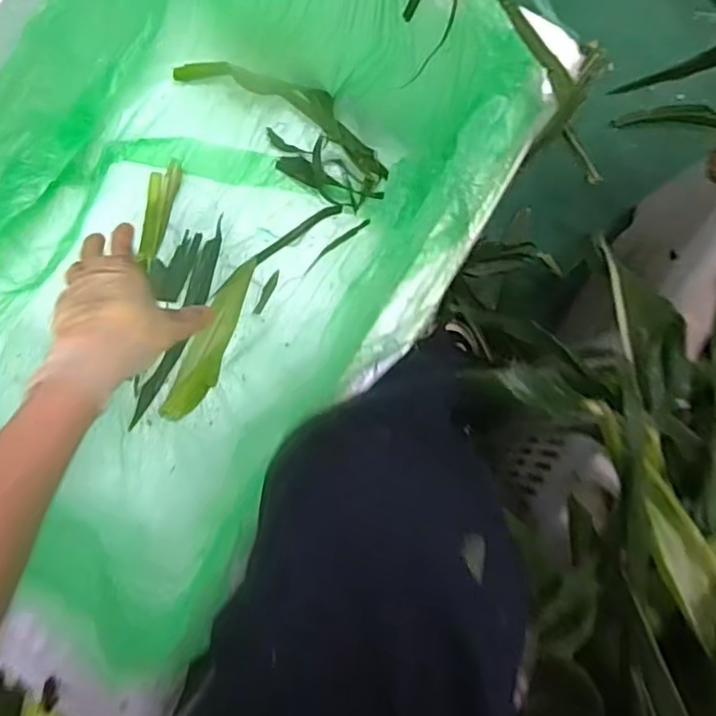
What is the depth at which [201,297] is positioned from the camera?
71.6 cm

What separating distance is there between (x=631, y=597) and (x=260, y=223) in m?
0.512

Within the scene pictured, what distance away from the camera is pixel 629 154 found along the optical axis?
0.846 metres

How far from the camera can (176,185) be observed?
0.721 meters

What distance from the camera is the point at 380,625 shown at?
0.304 metres

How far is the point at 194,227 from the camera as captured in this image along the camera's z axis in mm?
722

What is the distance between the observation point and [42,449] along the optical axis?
37.7 centimetres

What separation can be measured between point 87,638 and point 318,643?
0.190 m

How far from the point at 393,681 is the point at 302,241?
0.518 meters

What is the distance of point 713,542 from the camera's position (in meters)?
0.411

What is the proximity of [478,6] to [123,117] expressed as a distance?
45.3 cm

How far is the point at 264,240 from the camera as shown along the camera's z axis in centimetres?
73.0

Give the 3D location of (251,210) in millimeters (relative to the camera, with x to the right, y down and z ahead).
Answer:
(-133, -181, 738)

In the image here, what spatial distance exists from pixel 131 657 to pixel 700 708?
1.055 feet

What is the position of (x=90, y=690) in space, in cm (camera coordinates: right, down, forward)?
(-16.8, 19.4, 41.9)

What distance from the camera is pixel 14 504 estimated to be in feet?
1.177

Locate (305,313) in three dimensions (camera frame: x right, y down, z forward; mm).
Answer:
(-67, -60, 743)

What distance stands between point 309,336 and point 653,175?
1.566 feet
